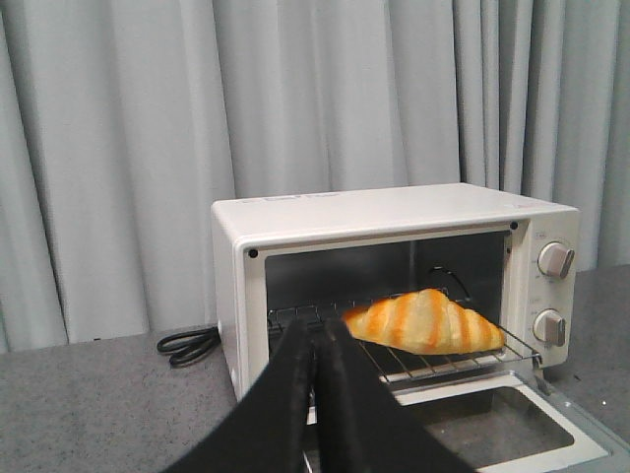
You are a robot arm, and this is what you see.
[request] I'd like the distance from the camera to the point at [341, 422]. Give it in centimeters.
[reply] 7.3
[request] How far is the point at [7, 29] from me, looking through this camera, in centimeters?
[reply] 59.2
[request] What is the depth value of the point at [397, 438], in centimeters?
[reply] 6.8
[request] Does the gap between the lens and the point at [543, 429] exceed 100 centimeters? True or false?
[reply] False.
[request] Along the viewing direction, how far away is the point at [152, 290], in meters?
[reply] 0.712
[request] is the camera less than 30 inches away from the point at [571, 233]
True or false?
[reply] True.
